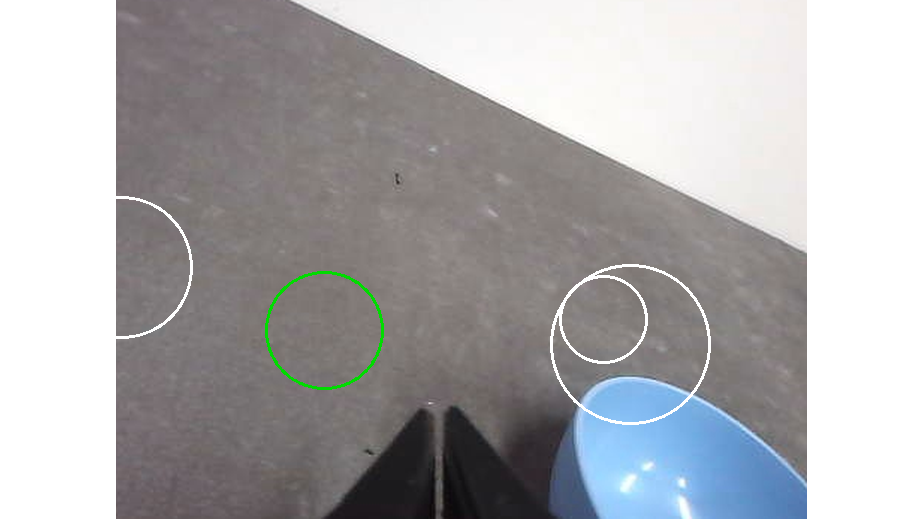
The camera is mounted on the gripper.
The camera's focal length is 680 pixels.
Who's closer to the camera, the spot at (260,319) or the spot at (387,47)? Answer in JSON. {"estimate": "spot at (260,319)"}
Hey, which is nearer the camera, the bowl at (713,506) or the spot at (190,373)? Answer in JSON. {"estimate": "spot at (190,373)"}
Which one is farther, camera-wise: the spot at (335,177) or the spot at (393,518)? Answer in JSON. {"estimate": "spot at (335,177)"}
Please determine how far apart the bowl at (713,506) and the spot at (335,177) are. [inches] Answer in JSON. {"estimate_in": 11.0}
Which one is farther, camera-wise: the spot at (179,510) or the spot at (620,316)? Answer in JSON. {"estimate": "spot at (620,316)"}
